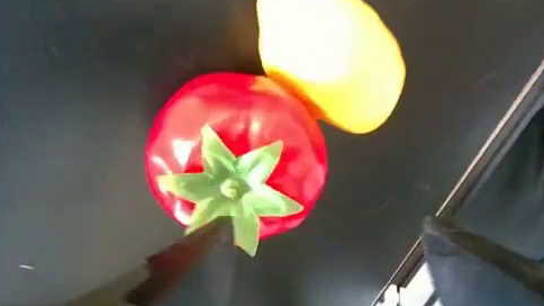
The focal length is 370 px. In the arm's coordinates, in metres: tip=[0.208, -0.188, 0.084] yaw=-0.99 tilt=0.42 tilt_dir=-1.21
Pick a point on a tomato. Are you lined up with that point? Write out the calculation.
Tomato: at (246, 178)
Where the gripper would land: (290, 185)
Error right in the picture ~ -0.018 m
Error up in the picture ~ 0.008 m
Picture right, in the arm's axes = (cos(yaw), sin(yaw)) = (cos(-0.99), sin(-0.99)) = (0.549, -0.836)
Picture up, in the arm's axes = (-sin(yaw), cos(yaw)) = (0.836, 0.549)
Move = error right * picture right + error up * picture up = -0.018 * (0.549, -0.836) + 0.008 * (0.836, 0.549) = (-0.003, 0.019) m
Target = tip + move = (0.208, -0.188) + (-0.003, 0.019) = (0.205, -0.169) m
Length of the move = sqrt((-0.003)**2 + 0.019**2) = 0.019 m
Lined up (within 0.02 m)? 0.019 < 0.02, so yes
